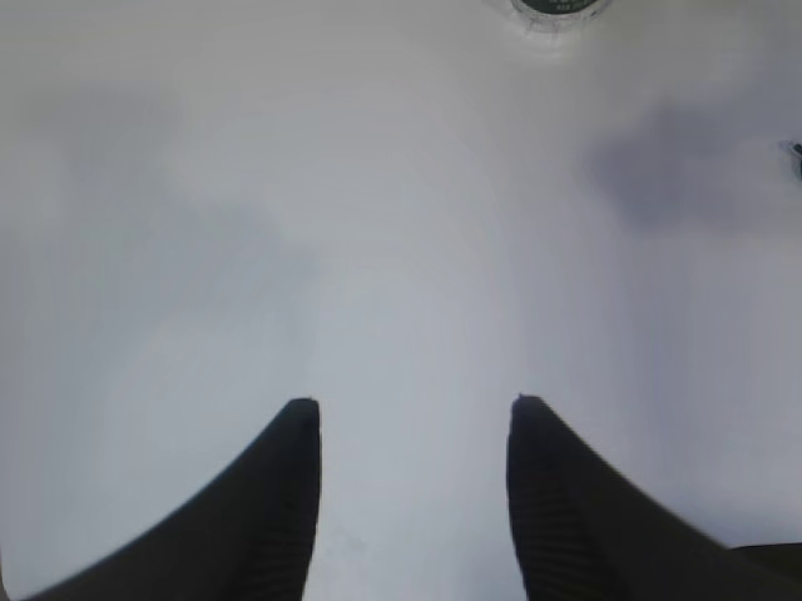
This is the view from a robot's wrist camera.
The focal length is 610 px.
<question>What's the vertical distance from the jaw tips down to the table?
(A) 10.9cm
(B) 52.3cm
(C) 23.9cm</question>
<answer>C</answer>
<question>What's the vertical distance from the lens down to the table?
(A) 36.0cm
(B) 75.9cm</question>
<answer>A</answer>
